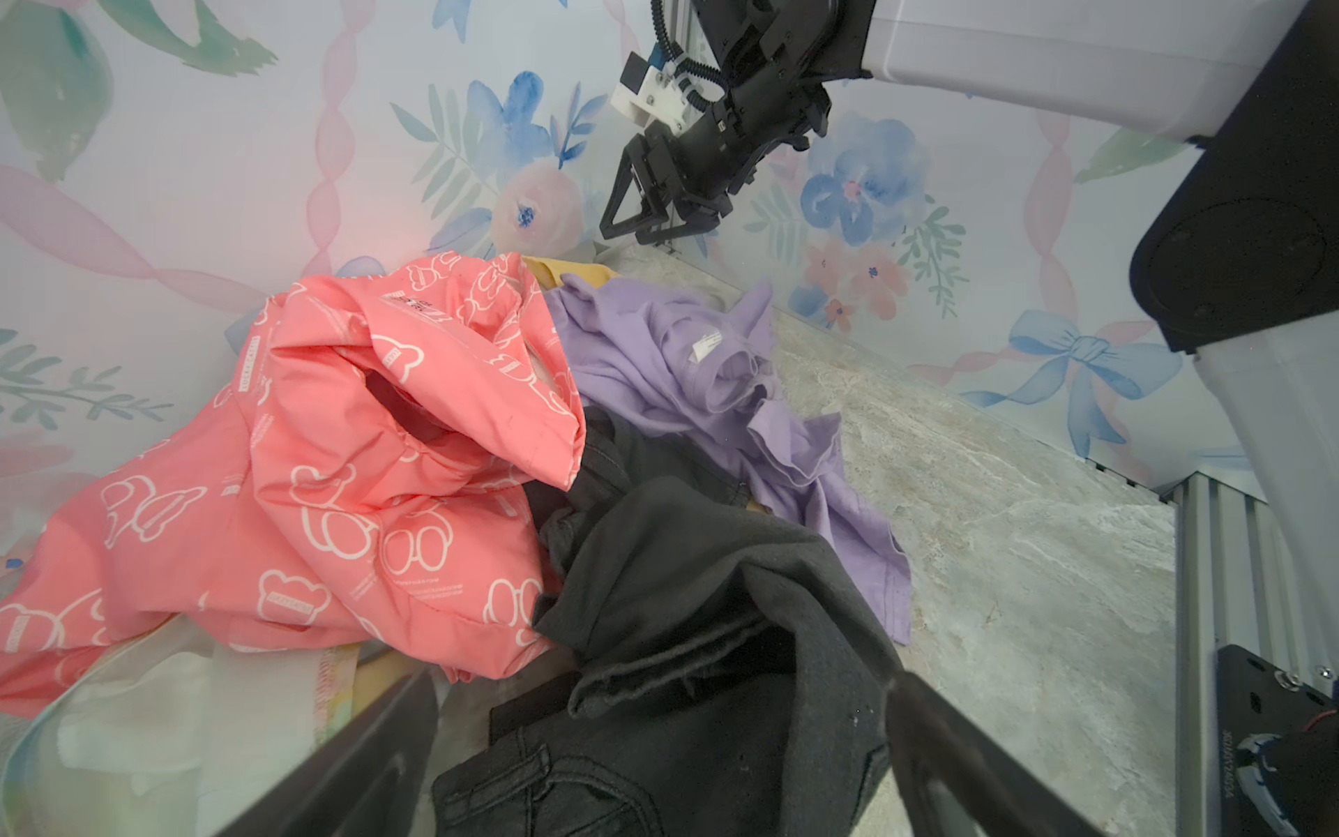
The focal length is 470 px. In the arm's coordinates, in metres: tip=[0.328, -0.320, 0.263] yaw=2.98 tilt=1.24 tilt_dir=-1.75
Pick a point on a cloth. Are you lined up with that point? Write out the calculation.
Cloth: at (286, 524)
Where the gripper would land, going straight down: (635, 823)
Error right in the image ≈ -0.168 m
Error up in the image ≈ 0.096 m
Image right, in the arm's axes = (cos(yaw), sin(yaw)) = (cos(2.98), sin(2.98)) = (-0.987, 0.161)
Image up, in the arm's axes = (-sin(yaw), cos(yaw)) = (-0.161, -0.987)
Move = error right × image right + error up × image up = -0.168 × (-0.987, 0.161) + 0.096 × (-0.161, -0.987) = (0.150, -0.122) m
Goal = tip + move = (0.328, -0.320) + (0.150, -0.122) = (0.478, -0.442) m
Distance to move = √(0.150² + (-0.122)²) = 0.193 m
Lined up (within 0.02 m)? 0.193 ≥ 0.02, so no
